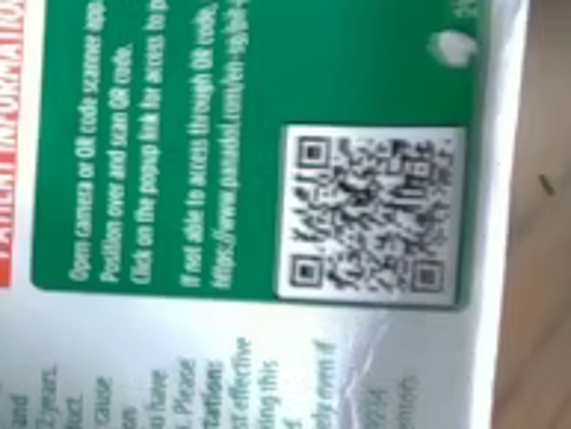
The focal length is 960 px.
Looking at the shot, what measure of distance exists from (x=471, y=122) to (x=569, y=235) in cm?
18.1

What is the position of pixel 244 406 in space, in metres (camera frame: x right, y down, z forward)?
(-0.003, 0.014, 0.067)

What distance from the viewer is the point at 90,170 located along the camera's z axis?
0.220ft

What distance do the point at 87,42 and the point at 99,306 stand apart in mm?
18

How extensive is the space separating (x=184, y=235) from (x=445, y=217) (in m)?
0.02

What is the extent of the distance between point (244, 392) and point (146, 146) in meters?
0.02

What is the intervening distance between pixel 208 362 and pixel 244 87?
0.063 ft

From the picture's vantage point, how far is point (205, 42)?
6.9 centimetres

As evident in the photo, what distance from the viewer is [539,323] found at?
232 millimetres

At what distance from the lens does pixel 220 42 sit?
6.9 centimetres

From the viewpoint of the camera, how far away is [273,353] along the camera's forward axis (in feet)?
0.22

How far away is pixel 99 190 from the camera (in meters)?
0.07

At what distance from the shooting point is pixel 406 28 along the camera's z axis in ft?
0.23

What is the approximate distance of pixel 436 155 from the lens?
0.07 m

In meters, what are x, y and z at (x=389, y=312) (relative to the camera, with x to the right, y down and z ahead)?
(0.007, 0.007, 0.069)

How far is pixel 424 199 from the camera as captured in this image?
7.0cm

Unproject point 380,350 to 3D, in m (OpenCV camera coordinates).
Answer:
(0.006, 0.010, 0.069)
